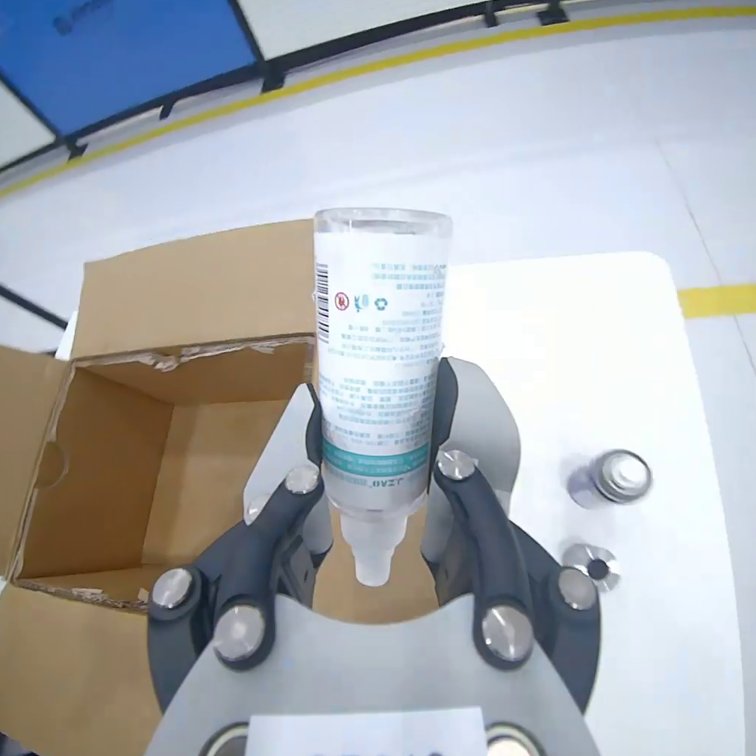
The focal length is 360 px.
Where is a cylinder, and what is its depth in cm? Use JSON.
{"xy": [380, 263], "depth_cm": 8.3}
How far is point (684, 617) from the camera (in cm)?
30.6
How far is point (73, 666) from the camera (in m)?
0.249
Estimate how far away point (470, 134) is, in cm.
146.3
